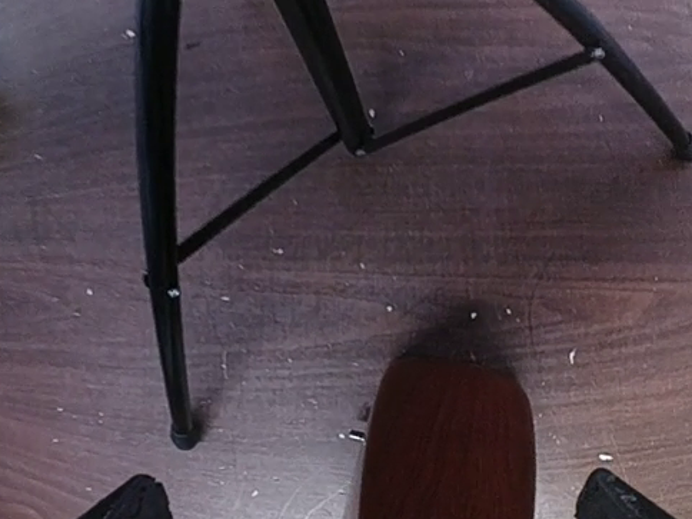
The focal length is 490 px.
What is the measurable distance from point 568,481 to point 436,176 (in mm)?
211

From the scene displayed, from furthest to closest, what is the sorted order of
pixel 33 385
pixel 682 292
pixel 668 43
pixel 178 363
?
pixel 33 385 > pixel 668 43 > pixel 682 292 > pixel 178 363

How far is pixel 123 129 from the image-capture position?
365mm

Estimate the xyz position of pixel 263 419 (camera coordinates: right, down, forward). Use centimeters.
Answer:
(-5.3, 10.3, 29.9)

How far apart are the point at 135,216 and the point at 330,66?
0.700 feet

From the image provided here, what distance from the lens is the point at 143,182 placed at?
0.15 metres

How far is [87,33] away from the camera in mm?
402

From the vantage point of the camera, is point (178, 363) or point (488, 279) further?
point (488, 279)

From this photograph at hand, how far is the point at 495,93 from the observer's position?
0.22 metres

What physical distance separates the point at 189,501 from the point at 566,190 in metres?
0.33

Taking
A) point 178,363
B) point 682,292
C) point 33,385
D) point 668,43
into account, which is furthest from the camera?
point 33,385

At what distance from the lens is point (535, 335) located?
0.904 ft

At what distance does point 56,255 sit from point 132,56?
0.19m

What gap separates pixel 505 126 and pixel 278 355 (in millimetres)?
211

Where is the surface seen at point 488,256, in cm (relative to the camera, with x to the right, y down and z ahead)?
(8.7, -0.2, 29.0)

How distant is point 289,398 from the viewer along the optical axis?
298 millimetres

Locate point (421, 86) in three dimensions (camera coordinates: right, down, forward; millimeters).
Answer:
(52, -120, 320)

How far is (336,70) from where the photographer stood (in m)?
0.21

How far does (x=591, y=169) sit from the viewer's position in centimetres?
28.6

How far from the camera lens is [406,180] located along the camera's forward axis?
12.18 inches

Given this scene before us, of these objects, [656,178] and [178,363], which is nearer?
[178,363]

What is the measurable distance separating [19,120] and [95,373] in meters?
0.27
